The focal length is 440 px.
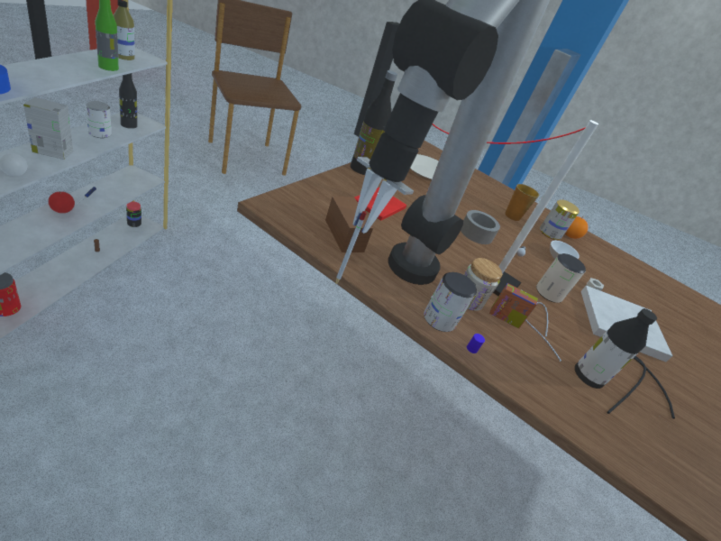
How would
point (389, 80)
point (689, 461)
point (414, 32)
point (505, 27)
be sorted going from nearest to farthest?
1. point (414, 32)
2. point (505, 27)
3. point (689, 461)
4. point (389, 80)

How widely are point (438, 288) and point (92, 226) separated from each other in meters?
1.778

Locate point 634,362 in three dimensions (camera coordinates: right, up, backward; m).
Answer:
(0.643, -0.217, -1.045)

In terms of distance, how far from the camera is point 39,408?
1.357 meters

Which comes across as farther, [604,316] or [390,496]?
[390,496]

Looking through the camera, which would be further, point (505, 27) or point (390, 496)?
point (390, 496)

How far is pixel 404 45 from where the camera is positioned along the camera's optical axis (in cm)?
58.0

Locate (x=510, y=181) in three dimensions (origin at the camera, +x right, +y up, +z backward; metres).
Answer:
(0.902, 0.534, -2.673)

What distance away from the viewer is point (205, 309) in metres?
1.836

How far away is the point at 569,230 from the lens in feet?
4.710

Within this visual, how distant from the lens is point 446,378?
193.1 cm

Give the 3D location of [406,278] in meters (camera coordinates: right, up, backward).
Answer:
(0.107, -0.018, -1.021)

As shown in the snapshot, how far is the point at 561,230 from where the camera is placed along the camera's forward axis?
1.394 meters

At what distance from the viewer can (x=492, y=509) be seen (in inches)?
60.28

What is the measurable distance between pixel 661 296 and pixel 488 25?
1.161 meters

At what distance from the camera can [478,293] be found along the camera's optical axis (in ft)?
3.214

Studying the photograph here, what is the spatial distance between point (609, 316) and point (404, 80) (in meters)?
0.858

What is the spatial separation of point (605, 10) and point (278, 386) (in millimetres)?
2263

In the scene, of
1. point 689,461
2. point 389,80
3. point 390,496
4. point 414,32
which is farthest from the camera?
point 390,496

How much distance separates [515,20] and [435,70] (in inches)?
8.67

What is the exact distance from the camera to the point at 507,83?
74.8 centimetres

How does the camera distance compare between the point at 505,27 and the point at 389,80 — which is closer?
the point at 505,27

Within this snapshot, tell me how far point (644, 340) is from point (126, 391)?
4.875 feet
